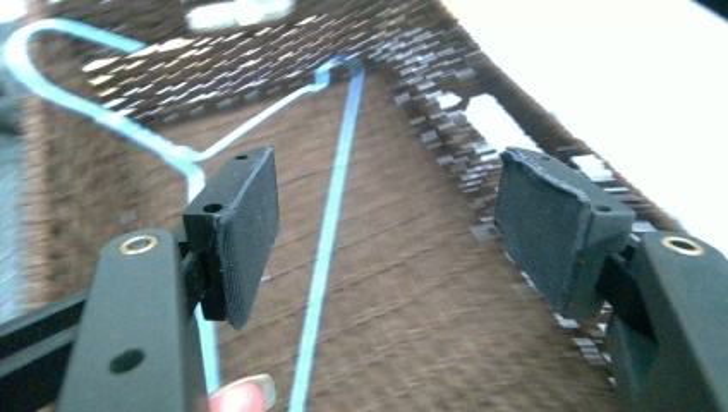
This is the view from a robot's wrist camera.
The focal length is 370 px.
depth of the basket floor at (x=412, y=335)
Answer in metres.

0.241

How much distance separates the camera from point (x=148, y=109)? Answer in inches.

12.3

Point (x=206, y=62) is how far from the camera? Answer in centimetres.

30.9

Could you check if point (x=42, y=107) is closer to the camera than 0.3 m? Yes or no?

Yes.

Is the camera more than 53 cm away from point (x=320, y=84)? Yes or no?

No.

